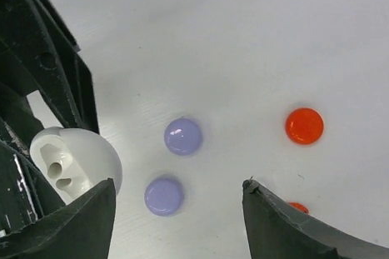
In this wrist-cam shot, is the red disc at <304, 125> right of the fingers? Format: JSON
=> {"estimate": true}
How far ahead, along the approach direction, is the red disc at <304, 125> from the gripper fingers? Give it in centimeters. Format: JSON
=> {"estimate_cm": 20.9}
